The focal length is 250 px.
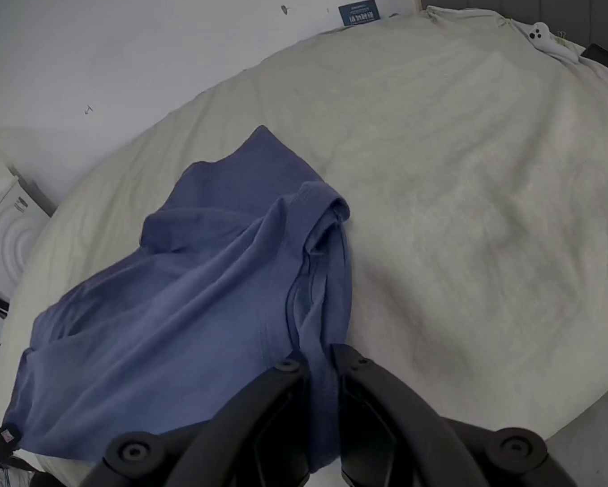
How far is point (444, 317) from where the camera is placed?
0.129 meters

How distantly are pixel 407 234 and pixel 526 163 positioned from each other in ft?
0.457

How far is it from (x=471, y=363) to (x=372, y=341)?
59 mm

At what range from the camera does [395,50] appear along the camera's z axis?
404mm

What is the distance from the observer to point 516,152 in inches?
6.70

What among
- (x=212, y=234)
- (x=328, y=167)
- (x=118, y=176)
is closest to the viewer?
(x=212, y=234)

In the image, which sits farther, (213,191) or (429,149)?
(213,191)

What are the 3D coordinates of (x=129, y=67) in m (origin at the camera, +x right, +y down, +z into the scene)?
(-0.766, -0.734, 0.753)

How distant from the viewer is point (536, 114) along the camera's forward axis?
0.607 ft

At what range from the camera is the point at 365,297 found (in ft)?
0.512

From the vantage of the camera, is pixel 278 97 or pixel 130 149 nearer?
pixel 278 97

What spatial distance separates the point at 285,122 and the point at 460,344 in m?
0.339

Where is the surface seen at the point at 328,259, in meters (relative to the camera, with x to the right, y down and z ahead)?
(0.015, 0.010, 0.156)

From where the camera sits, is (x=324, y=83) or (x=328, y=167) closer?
(x=328, y=167)

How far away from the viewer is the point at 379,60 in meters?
0.387

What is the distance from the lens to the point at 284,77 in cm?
49.6

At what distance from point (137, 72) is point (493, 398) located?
134.2 centimetres

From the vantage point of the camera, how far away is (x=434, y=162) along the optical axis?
200mm

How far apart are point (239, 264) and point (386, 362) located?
0.115 m

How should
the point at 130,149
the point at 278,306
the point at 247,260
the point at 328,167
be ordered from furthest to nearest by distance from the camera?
the point at 130,149, the point at 328,167, the point at 247,260, the point at 278,306

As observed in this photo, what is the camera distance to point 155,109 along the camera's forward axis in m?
0.921

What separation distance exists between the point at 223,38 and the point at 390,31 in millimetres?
669

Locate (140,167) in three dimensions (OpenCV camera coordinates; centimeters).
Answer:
(-37.6, -16.7, 49.0)
